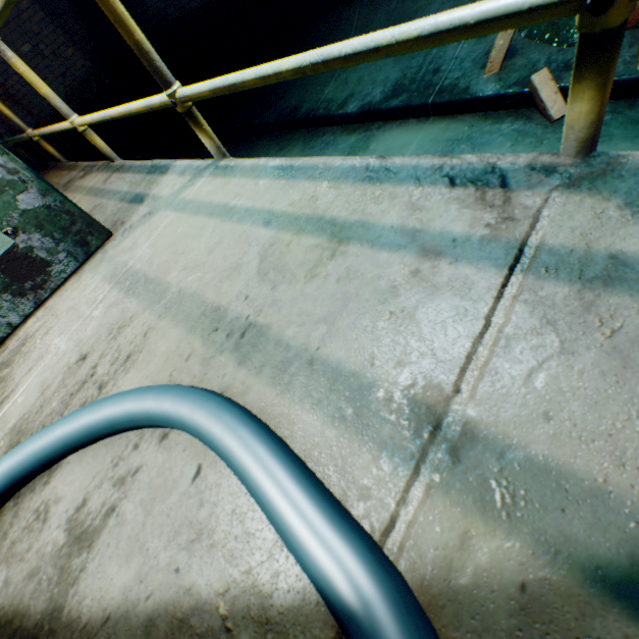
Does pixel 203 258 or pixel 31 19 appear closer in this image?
pixel 203 258

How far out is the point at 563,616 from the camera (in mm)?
352

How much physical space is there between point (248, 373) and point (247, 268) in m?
0.33

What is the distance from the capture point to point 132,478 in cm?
71

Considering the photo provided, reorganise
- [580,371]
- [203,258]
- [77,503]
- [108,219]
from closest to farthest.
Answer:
1. [580,371]
2. [77,503]
3. [203,258]
4. [108,219]

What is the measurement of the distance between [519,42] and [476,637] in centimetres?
328

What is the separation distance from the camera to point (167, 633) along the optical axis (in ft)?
1.69

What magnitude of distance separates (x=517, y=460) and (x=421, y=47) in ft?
2.43

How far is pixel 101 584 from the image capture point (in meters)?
0.61

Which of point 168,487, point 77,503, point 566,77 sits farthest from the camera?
point 566,77

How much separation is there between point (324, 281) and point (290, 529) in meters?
0.49

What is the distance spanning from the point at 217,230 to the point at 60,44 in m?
8.16

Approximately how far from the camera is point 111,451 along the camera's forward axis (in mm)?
777

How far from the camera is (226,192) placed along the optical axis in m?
1.22

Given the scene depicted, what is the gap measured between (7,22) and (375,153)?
24.0 feet

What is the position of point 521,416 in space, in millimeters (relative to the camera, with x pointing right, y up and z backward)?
(285, -137, -461)

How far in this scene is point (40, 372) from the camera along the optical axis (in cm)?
113

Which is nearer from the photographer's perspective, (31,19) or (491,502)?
(491,502)

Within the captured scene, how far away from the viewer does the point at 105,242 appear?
145cm

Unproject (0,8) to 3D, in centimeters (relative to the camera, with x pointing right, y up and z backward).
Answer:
(-128, 125, -131)

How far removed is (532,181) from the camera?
2.15ft

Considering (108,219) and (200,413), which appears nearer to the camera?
(200,413)

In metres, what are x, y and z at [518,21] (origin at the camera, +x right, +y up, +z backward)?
(0.32, 0.48, -0.52)
